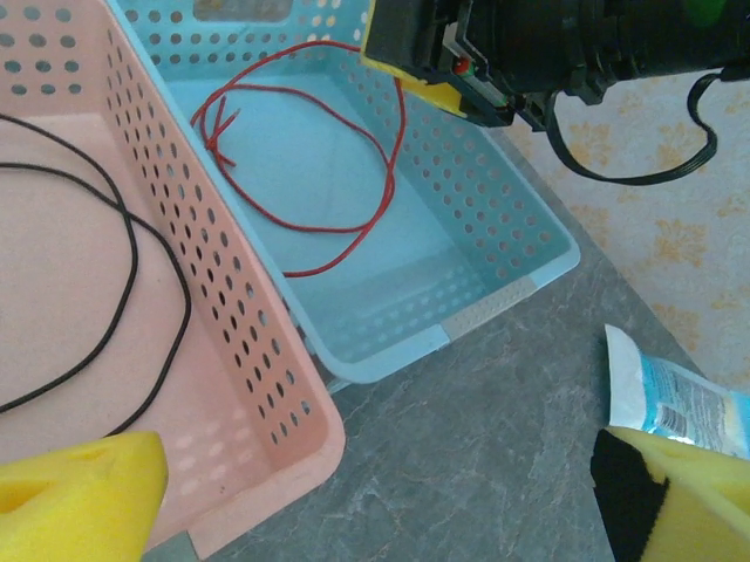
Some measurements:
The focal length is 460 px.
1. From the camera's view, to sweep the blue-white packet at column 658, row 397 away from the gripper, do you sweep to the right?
Yes.
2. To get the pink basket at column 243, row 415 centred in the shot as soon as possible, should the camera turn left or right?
Left.
